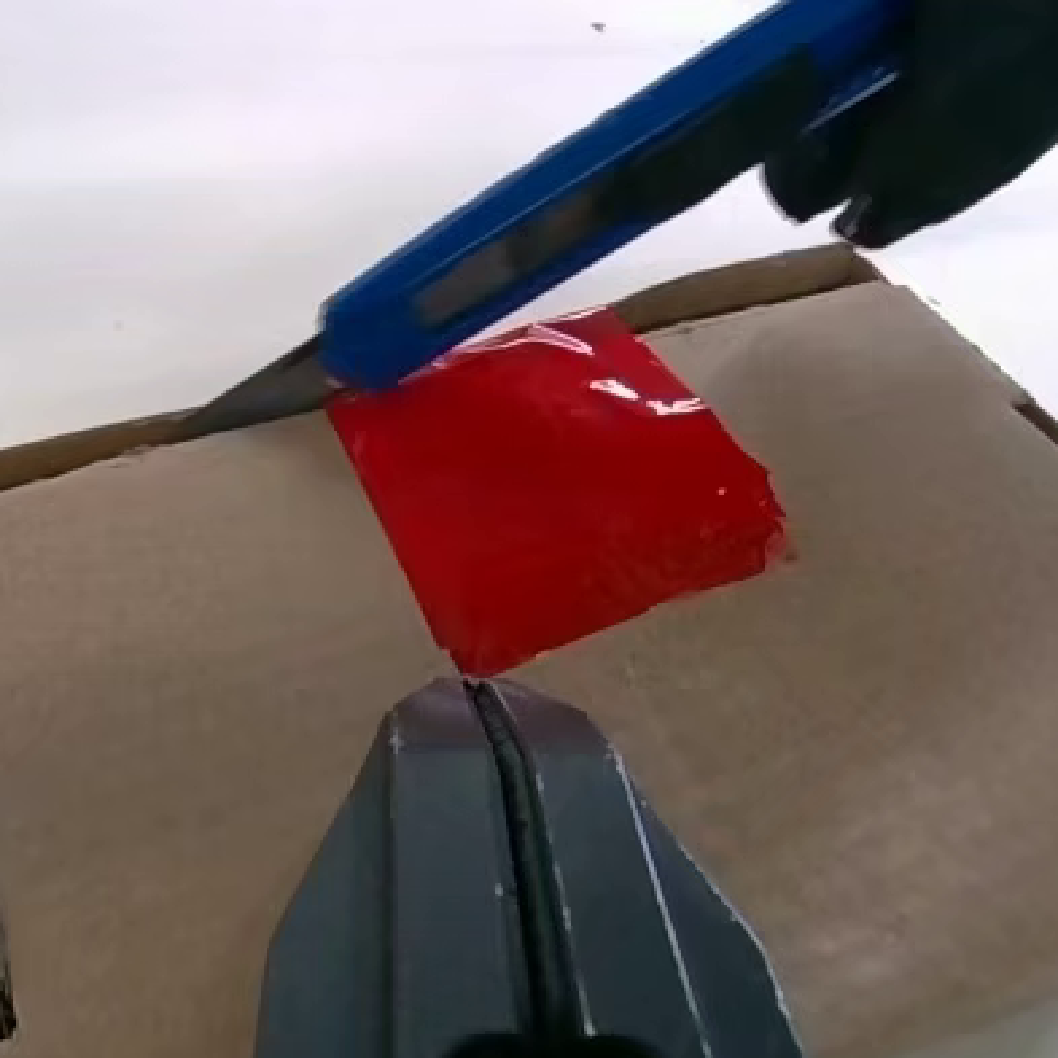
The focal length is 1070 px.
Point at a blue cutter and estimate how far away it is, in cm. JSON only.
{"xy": [808, 60], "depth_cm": 13.0}
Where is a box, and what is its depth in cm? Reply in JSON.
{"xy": [951, 741], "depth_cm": 11.0}
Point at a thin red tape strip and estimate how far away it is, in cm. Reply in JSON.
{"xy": [555, 491], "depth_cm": 12.9}
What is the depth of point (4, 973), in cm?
9.3
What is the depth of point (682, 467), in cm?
13.2
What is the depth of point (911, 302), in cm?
15.5
